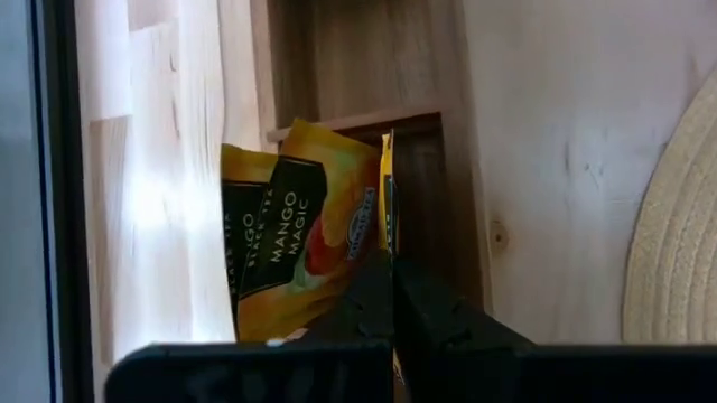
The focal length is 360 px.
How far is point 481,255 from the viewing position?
15.4 centimetres

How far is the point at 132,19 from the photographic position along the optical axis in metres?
0.235

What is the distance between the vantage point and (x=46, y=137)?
0.243 m

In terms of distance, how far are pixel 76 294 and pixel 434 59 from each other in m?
0.280

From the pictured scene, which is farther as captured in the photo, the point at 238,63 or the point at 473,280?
the point at 238,63

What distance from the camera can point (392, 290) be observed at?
0.082 metres

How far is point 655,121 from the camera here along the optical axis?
13.5cm

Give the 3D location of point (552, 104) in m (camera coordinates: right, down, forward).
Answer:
(0.078, -0.041, 0.147)

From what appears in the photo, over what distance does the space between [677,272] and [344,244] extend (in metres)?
0.123

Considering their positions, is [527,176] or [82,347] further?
[82,347]

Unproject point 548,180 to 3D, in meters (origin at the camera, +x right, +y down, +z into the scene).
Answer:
(0.077, -0.010, 0.148)

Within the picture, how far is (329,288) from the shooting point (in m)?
0.129

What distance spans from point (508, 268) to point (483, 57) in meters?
0.092

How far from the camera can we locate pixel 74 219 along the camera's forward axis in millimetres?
252

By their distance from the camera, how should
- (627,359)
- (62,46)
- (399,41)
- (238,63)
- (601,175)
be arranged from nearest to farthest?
1. (627,359)
2. (601,175)
3. (399,41)
4. (238,63)
5. (62,46)

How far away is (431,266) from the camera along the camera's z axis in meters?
0.163

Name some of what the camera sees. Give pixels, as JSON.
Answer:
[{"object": "thin yellow sachet", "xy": [385, 191]}]

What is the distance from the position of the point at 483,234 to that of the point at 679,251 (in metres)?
0.069
